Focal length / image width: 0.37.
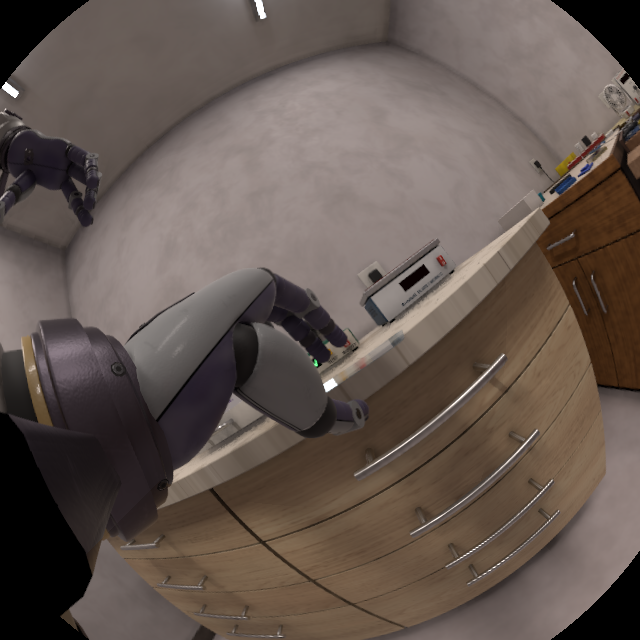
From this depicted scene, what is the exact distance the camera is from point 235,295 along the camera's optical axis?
90 mm

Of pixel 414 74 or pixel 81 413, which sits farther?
pixel 414 74

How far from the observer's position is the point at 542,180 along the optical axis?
72.0 centimetres

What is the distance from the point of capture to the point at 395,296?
1.437 feet

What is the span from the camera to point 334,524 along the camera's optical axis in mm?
233

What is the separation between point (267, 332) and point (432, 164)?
3.540 feet

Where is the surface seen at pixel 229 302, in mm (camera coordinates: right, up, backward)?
(-34, 7, -85)

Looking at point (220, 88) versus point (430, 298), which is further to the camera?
point (220, 88)

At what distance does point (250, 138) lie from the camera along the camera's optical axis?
0.872m

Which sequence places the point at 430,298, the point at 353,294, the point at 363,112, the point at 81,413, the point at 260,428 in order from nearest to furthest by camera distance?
1. the point at 81,413
2. the point at 260,428
3. the point at 430,298
4. the point at 353,294
5. the point at 363,112

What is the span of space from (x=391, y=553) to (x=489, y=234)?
1023 mm

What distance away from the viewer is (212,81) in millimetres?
821

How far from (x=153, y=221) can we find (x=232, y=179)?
44.4cm

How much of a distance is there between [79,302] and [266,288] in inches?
64.05

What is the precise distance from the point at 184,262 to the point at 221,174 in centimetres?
43.2

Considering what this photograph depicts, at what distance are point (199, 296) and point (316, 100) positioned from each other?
1.387m

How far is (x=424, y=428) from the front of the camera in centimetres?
19.9

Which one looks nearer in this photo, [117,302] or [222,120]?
[117,302]

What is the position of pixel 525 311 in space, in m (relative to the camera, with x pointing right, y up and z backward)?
(0.276, 0.011, -0.236)

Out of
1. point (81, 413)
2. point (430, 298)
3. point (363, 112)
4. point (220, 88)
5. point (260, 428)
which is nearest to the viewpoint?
point (81, 413)

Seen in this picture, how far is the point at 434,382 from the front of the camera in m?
0.241

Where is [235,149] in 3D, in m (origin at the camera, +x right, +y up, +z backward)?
(-0.399, 0.805, -0.872)

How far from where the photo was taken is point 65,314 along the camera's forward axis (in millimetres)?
853
